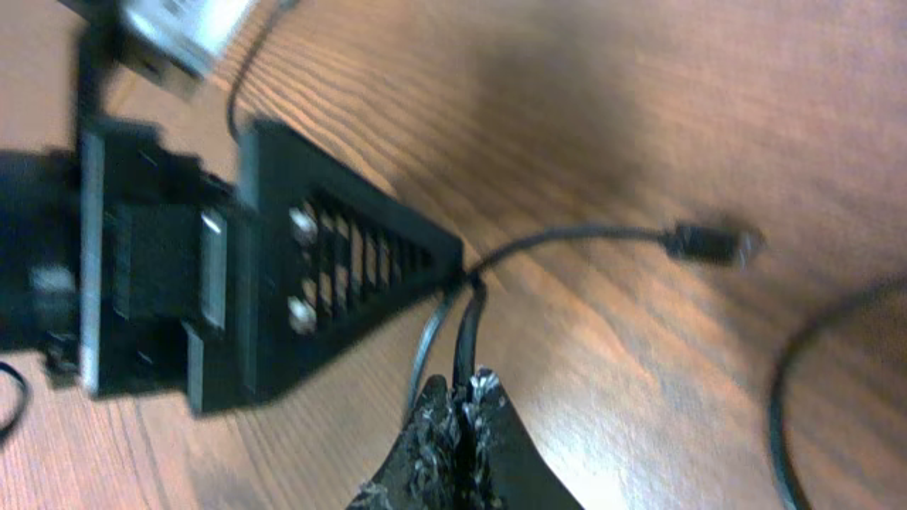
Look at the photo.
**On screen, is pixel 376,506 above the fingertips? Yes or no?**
no

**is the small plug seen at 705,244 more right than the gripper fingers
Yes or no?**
yes

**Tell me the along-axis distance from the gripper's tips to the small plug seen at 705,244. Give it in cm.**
10.6 centimetres

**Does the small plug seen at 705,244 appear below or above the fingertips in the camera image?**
above

